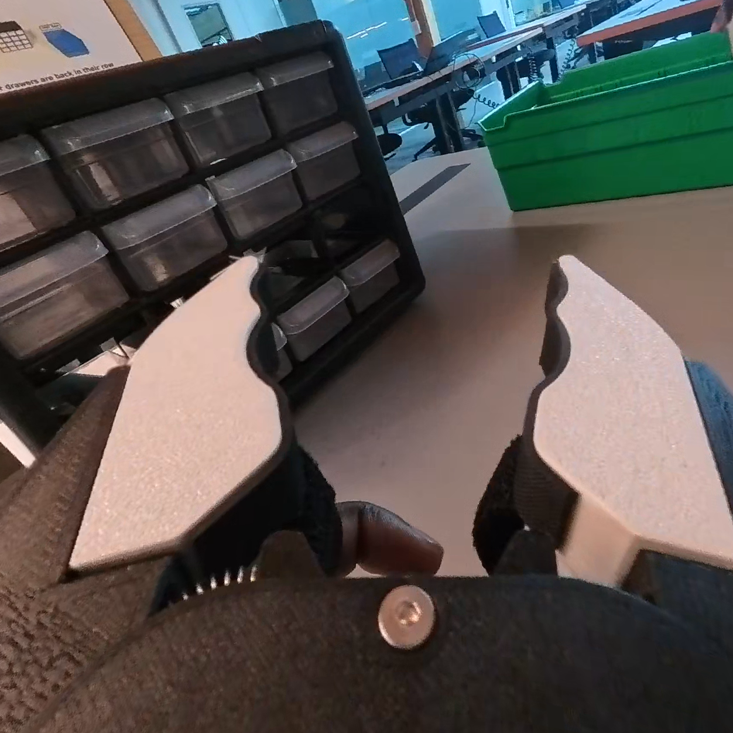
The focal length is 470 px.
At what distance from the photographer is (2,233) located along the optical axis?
0.212 m

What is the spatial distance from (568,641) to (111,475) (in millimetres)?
63

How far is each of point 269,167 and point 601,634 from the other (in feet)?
0.927

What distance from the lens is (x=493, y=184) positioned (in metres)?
0.583

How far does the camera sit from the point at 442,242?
1.571 ft

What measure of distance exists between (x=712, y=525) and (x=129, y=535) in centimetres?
7.6

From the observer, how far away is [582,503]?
0.216 feet

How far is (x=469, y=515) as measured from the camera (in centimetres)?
21.3

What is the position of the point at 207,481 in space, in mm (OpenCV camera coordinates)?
(-22, 15, 73)

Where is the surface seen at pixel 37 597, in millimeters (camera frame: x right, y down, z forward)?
(-37, 25, 64)

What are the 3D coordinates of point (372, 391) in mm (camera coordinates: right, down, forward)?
(6, 13, 314)

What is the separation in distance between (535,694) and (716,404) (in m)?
0.056

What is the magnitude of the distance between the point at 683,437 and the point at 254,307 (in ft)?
0.276

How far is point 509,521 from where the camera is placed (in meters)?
0.197

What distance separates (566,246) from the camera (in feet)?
1.225

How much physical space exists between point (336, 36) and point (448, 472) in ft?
0.906

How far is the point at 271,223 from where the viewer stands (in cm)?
29.6

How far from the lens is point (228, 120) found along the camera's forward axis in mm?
261
